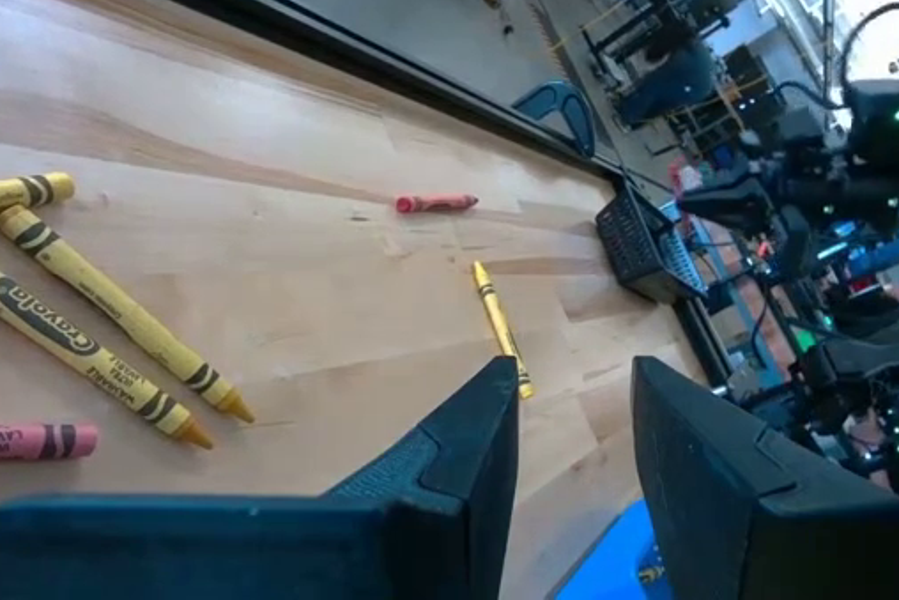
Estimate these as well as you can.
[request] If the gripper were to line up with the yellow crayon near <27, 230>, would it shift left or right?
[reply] Pretty sure it's left.
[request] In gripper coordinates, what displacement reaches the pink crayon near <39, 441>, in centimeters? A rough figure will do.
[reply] Move the gripper 13 centimeters to the left, 3 centimeters down and 2 centimeters forward.
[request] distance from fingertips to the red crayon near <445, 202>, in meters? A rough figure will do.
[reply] Something like 0.29 meters.
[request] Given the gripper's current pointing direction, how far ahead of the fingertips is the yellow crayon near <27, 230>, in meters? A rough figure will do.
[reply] The yellow crayon near <27, 230> is 0.06 meters ahead.
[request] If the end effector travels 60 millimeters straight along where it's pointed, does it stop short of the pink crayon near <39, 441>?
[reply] No.
